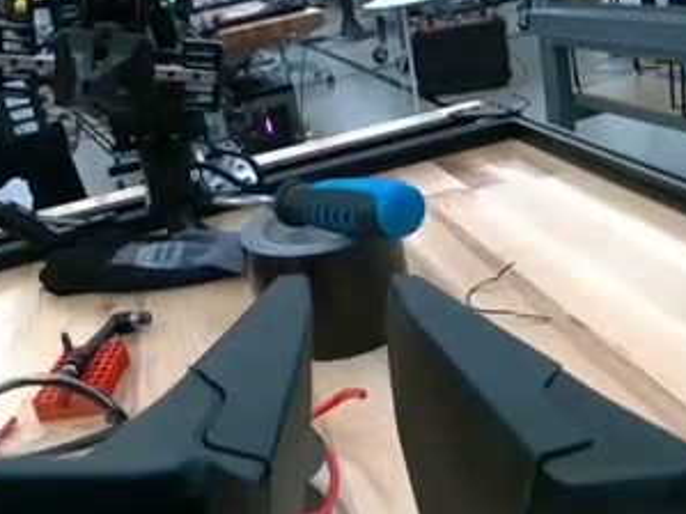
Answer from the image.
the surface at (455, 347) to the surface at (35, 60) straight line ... 559 mm
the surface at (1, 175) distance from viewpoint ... 2473 mm
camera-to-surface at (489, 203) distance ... 655 mm
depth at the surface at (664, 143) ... 2816 mm
